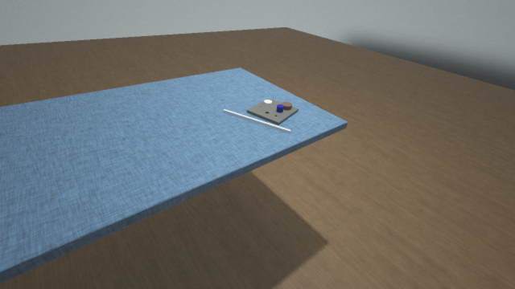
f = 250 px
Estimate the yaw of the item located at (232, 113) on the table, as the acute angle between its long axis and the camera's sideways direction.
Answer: 27°
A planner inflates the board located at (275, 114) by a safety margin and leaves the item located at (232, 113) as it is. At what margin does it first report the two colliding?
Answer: 0.020 m
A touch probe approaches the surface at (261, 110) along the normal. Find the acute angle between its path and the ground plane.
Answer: 89°
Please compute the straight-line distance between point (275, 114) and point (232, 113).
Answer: 0.158 m
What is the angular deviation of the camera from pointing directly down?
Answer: 56°
